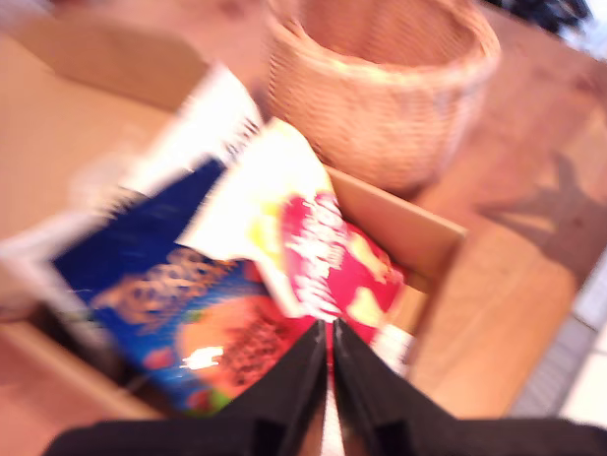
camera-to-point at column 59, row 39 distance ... 37.4 cm
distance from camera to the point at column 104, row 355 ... 25.1 cm
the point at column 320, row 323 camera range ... 12.5 cm
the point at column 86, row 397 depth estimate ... 27.3 cm
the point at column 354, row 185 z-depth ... 32.6 cm
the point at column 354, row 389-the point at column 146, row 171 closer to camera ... The point at column 354, row 389
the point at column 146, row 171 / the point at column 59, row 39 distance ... 20.5 cm
